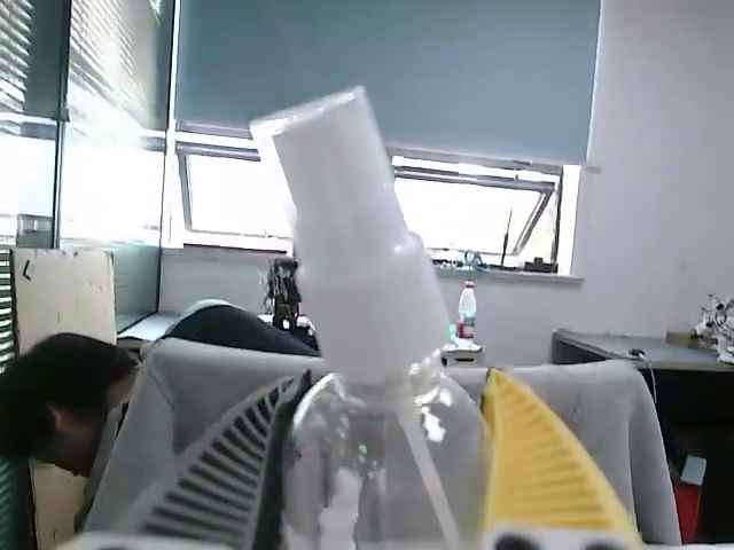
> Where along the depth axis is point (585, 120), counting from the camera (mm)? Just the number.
2927
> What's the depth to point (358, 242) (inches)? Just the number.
4.6
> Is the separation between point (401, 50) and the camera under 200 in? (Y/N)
Y
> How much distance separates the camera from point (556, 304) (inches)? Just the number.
120.3
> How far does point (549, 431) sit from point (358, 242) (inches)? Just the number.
2.6
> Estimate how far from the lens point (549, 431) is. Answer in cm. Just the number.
12.7
